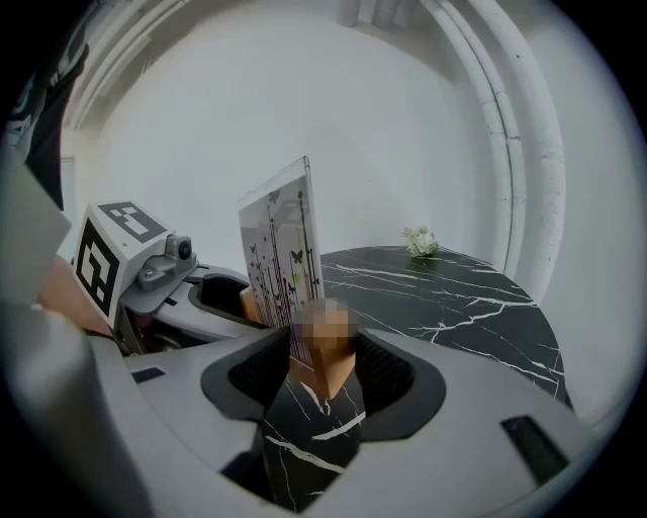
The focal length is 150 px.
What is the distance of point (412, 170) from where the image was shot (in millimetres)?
561

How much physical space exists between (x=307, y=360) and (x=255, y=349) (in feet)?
0.15

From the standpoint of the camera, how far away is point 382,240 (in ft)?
2.18

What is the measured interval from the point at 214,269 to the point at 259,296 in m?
0.08

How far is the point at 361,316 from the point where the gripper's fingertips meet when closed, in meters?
0.20

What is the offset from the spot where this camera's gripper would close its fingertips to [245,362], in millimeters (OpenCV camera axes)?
(-30, -4, -49)

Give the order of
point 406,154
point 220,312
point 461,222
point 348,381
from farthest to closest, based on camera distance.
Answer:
point 461,222
point 406,154
point 348,381
point 220,312

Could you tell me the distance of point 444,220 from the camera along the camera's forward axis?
0.61 m

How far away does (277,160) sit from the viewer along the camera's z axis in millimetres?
586

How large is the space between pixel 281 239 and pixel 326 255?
1.922 feet

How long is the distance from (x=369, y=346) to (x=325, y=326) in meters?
0.03

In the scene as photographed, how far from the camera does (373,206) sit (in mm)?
626

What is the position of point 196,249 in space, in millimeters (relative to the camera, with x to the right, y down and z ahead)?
(-744, -41, 735)

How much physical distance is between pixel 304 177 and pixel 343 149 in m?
0.64

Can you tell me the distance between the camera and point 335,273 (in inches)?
19.12

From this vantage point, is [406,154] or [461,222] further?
[461,222]

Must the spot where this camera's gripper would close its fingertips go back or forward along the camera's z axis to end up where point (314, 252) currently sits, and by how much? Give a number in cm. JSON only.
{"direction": "back", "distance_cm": 2.8}

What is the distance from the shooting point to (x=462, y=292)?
253 millimetres

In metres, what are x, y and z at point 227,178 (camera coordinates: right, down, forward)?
(-0.464, -0.374, 0.615)

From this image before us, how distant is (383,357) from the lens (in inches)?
2.82

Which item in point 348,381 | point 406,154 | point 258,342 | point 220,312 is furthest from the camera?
point 406,154

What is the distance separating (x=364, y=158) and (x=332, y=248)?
41.8 cm

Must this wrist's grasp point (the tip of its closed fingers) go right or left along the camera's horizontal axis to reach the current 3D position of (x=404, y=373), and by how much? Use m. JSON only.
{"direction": "right", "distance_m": 0.044}

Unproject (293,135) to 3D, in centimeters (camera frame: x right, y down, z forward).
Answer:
(-13.3, -52.2, 54.9)

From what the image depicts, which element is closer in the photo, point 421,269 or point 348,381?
point 348,381

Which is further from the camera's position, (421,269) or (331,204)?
(331,204)

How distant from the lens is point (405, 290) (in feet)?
1.05
